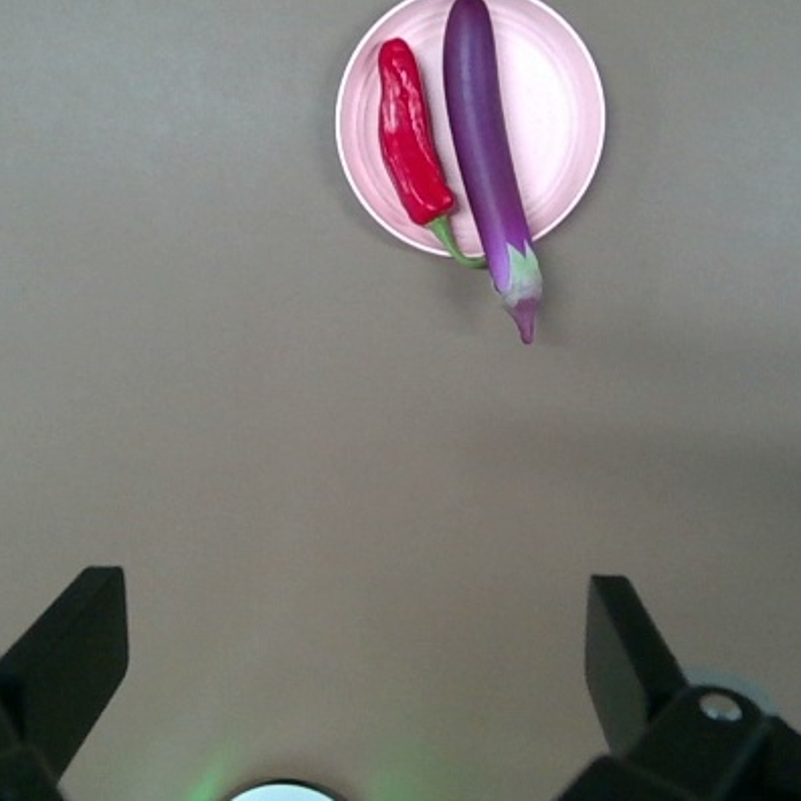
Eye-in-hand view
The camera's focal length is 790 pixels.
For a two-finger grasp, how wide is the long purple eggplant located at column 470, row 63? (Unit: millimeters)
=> About 38mm.
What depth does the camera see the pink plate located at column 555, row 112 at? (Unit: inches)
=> About 23.4in.
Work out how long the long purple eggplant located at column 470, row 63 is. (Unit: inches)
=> About 9.7in.
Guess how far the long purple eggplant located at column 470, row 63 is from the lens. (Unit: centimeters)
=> About 55.4cm.
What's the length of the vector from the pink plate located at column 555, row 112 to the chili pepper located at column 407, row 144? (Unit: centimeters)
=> About 11.9cm.
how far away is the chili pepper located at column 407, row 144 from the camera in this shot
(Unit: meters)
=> About 0.572m.
